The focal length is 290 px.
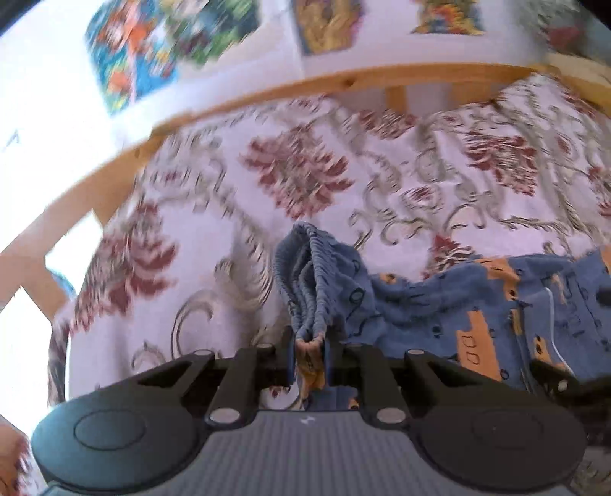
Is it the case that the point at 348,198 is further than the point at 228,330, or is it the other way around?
the point at 348,198

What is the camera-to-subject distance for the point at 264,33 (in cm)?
53.8

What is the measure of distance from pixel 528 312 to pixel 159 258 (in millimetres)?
345

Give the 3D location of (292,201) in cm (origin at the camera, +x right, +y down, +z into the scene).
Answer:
(-2.2, -8.7, 38.3)

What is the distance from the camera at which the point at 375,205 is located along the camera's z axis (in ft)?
1.261

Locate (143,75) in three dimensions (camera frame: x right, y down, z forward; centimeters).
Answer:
(-46.8, -53.8, 56.7)

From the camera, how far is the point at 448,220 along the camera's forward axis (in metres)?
0.347

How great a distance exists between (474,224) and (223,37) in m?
0.724

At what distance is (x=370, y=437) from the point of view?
0.052 meters

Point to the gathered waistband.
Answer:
(306,275)

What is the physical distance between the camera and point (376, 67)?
0.554 metres

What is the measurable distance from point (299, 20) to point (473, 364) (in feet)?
2.588

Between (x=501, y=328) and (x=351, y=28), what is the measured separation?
2.446ft

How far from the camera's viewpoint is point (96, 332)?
182mm

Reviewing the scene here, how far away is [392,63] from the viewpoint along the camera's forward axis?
589 millimetres

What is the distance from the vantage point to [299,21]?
0.523 meters

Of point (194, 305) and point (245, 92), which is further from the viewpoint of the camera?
point (245, 92)

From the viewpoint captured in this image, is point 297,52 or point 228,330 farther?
point 297,52
